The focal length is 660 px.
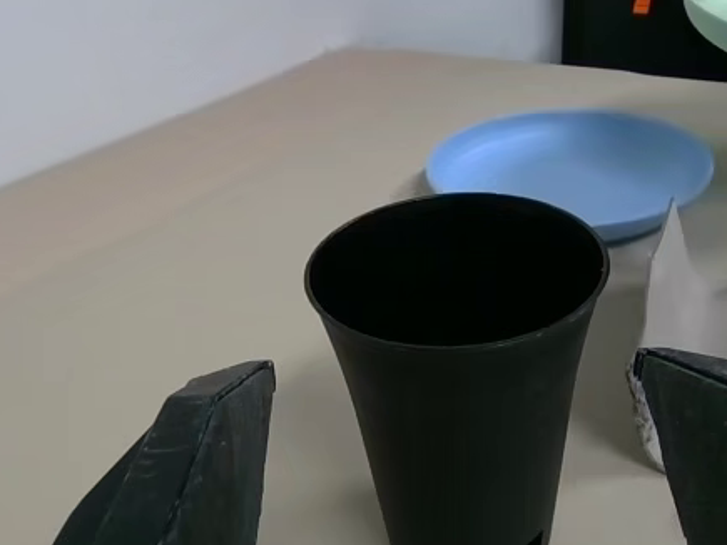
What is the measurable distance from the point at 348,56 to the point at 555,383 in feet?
2.217

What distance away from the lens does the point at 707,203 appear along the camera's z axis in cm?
40.0

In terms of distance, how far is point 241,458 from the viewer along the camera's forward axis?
0.280 ft

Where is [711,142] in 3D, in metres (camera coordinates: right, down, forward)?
(0.254, -0.095, 0.476)

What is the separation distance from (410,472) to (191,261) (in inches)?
10.68

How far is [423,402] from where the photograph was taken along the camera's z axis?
16.2 cm

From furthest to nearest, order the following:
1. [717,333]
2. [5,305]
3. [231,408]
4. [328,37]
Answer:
[328,37] > [5,305] > [717,333] > [231,408]

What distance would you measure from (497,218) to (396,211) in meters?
0.031

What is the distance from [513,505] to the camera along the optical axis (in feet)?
0.610

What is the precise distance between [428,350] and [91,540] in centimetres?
9.6

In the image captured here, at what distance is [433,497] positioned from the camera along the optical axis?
184mm

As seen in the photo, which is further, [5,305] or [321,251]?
[5,305]

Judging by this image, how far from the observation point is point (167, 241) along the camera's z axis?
0.447 meters

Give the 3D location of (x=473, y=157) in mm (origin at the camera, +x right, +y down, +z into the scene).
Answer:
(82, -84, 492)

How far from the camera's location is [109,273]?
16.51 inches

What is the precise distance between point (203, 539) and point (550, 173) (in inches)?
17.37

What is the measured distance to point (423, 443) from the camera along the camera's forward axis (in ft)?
0.564

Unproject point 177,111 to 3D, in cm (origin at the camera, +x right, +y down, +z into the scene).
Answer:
(-20.5, -17.9, 75.1)

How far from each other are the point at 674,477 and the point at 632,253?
292mm

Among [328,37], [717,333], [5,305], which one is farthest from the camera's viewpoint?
[328,37]

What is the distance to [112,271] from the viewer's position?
0.419 meters

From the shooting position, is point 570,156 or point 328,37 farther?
point 328,37

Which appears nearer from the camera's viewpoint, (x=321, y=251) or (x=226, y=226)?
(x=321, y=251)
